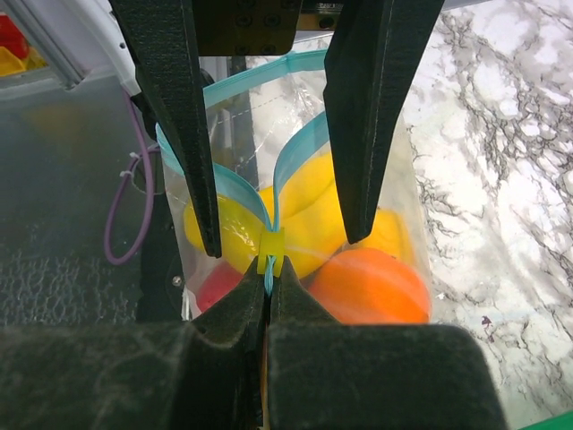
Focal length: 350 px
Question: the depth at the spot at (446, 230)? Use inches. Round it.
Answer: 16 inches

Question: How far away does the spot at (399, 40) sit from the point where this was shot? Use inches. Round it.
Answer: 4 inches

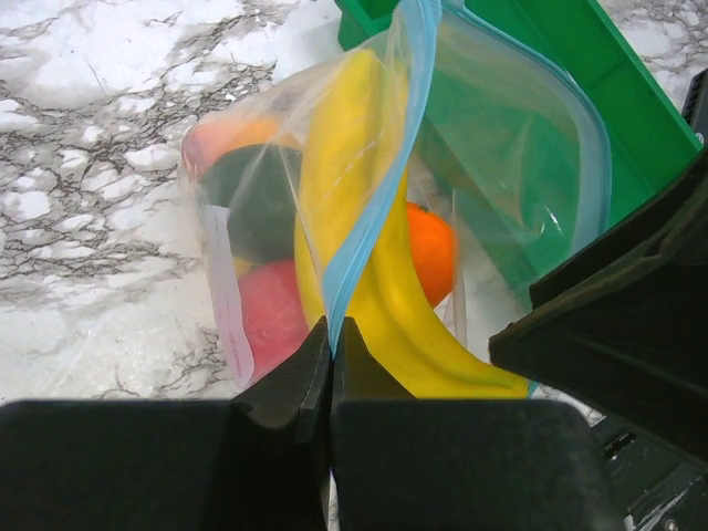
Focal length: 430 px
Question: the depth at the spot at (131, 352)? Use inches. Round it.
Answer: 12 inches

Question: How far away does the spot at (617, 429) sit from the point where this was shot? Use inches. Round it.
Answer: 16 inches

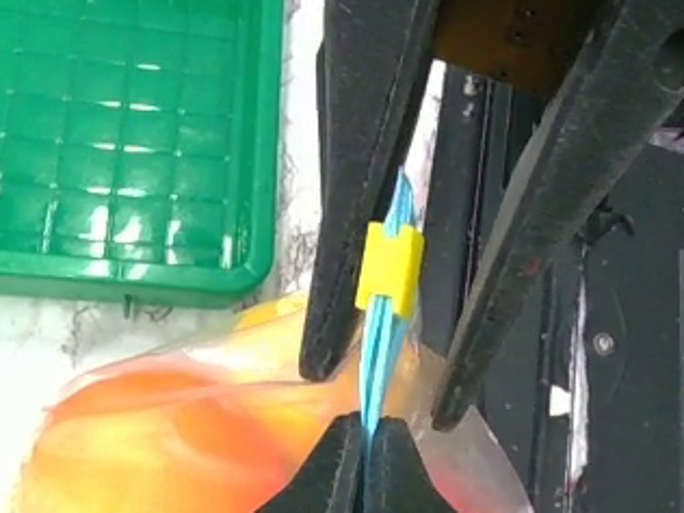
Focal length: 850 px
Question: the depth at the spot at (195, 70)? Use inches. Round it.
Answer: 19 inches

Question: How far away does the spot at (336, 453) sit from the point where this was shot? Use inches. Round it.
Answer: 5 inches

